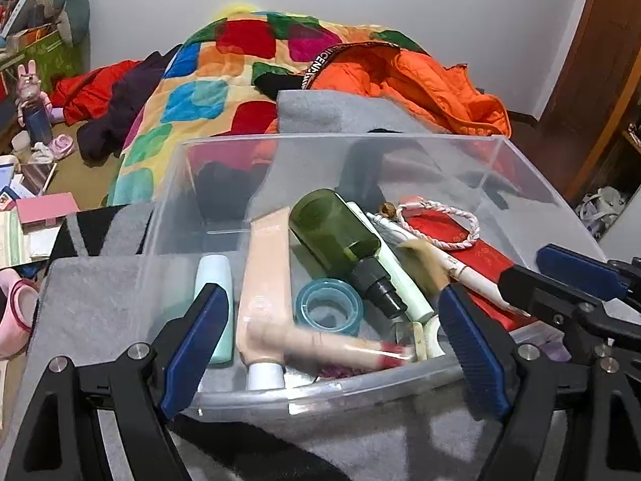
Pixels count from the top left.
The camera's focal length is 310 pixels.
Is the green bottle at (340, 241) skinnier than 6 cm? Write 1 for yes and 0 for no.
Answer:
1
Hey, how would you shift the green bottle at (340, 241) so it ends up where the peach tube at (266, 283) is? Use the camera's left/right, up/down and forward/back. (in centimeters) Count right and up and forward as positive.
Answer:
(-4.5, -2.6, +0.1)
